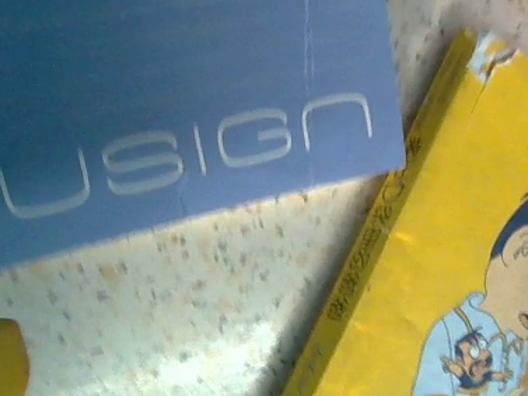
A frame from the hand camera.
If the image were rotated 90 degrees clockwise, would the blue book near (101, 28) be below or above the yellow cartoon book near (527, 220)?
above
From the wrist camera's view, if the gripper slides left, is it moving toward or away from the yellow cartoon book near (527, 220)?
away from
